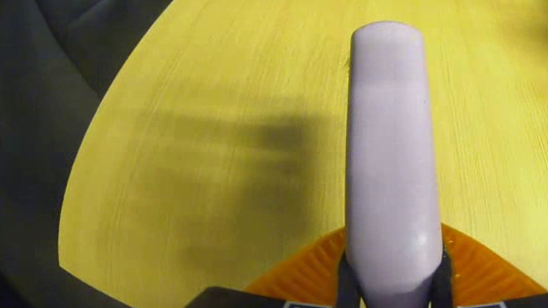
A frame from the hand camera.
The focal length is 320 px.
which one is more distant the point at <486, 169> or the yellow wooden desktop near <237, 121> The yellow wooden desktop near <237, 121>
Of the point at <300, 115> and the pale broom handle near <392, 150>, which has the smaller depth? The pale broom handle near <392, 150>
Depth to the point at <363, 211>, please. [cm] Roughly 10.9 cm
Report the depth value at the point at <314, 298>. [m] Roughly 0.092 m
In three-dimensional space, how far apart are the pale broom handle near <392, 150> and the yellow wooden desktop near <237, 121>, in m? Roughly 0.246 m
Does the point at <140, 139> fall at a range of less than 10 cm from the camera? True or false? False
